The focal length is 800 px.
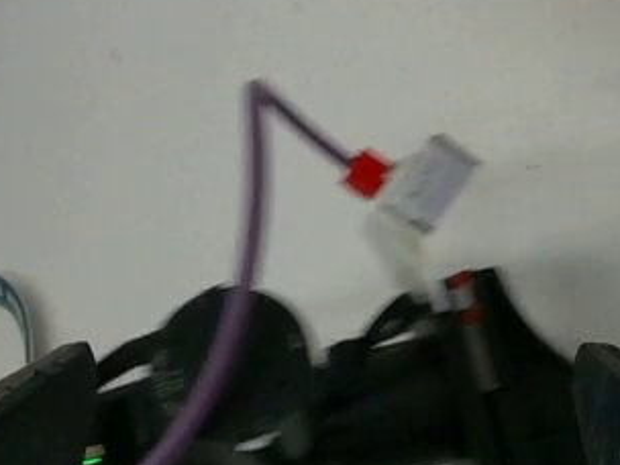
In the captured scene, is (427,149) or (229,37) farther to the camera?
(229,37)

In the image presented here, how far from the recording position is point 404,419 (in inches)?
11.99

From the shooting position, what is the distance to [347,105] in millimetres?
545

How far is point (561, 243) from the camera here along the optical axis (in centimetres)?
42.7

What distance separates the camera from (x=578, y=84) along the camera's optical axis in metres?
0.446

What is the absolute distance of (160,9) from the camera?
711 mm

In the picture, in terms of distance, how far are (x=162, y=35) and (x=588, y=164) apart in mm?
409

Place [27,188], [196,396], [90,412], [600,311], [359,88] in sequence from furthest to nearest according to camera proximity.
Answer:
[27,188] → [359,88] → [600,311] → [196,396] → [90,412]

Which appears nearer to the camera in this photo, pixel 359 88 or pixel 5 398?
pixel 5 398

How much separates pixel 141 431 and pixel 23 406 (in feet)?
0.649

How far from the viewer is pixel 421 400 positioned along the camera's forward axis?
308mm

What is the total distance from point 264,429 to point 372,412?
54mm

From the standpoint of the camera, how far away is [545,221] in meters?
0.436

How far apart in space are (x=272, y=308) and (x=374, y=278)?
23.8cm

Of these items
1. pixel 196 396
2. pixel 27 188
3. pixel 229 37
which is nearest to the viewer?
pixel 196 396

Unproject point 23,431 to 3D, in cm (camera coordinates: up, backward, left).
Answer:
(-2.9, -11.7, 4.1)

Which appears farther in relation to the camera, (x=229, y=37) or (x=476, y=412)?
(x=229, y=37)

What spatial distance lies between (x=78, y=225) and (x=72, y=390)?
1.924 feet

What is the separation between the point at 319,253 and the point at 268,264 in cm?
4.5

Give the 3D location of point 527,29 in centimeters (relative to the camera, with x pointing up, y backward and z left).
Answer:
(12.1, -47.5, -13.0)

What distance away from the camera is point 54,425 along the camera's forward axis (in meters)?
0.130

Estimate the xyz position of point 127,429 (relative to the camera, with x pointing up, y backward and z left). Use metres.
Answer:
(-0.075, -0.309, 0.070)

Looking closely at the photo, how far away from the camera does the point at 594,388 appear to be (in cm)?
13.5
